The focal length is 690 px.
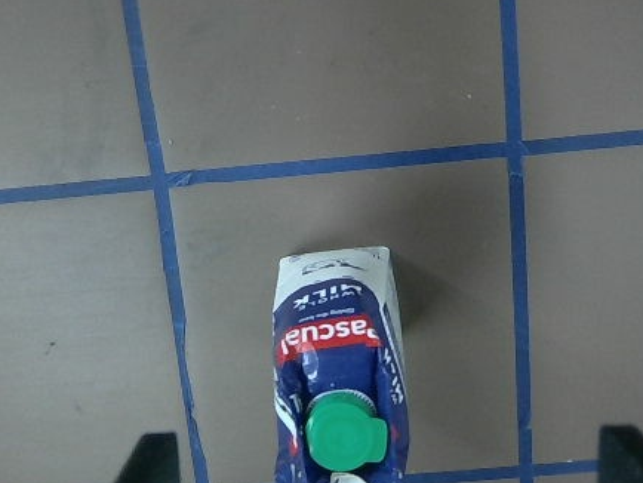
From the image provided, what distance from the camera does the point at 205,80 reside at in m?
0.443

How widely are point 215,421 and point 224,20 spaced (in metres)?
0.283

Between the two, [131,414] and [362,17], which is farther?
[131,414]

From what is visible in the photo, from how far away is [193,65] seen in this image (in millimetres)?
441

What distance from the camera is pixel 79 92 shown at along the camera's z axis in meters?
0.448

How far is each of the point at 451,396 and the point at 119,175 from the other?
0.278 m

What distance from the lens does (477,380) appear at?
1.624ft

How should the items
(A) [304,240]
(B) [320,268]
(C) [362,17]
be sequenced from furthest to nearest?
(A) [304,240] → (C) [362,17] → (B) [320,268]

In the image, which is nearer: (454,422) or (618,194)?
(618,194)

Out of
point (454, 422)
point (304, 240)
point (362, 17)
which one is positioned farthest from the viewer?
point (454, 422)

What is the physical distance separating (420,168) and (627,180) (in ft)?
0.451

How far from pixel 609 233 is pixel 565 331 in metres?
0.075

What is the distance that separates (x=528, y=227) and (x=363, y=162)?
120mm

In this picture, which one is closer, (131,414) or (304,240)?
(304,240)

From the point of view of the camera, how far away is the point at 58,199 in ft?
1.538

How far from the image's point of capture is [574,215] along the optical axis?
1.507ft

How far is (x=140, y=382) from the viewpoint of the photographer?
0.505 metres

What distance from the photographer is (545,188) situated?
1.494ft

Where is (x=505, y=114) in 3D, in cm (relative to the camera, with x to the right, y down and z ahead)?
(12.0, -8.2, 44.2)

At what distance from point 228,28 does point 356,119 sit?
0.328 feet

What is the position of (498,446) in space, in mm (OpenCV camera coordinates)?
(128, 149, 509)

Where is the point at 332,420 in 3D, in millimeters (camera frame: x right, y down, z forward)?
(5, 75, 295)

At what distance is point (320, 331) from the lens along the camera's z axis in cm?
31.4
